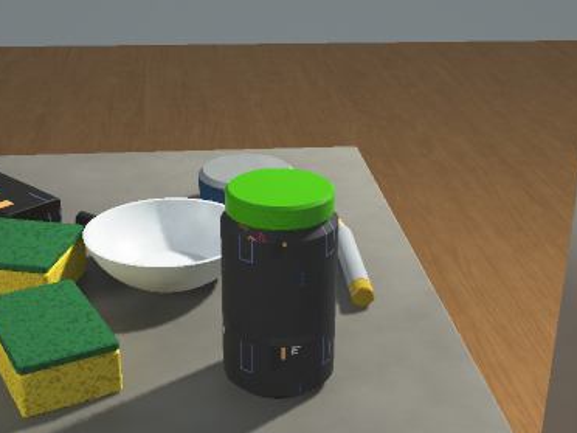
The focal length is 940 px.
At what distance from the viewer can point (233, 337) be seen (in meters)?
0.558

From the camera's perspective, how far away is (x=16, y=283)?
25.71 inches

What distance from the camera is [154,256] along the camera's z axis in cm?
73.6

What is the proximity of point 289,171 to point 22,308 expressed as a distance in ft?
0.623

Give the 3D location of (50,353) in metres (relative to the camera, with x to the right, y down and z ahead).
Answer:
(-0.138, 0.079, 0.546)

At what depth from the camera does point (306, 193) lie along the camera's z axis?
534 mm

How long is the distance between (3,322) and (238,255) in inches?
6.23

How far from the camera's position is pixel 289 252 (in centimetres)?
52.2

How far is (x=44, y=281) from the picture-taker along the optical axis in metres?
0.649

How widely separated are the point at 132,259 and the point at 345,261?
0.164m

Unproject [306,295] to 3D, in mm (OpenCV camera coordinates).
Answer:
(10, 45, 537)

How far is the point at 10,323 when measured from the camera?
22.69 inches

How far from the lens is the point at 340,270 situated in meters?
0.726

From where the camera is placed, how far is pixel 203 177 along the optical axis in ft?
2.672

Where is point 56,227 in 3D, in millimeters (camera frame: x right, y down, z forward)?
(-172, 8, 704)
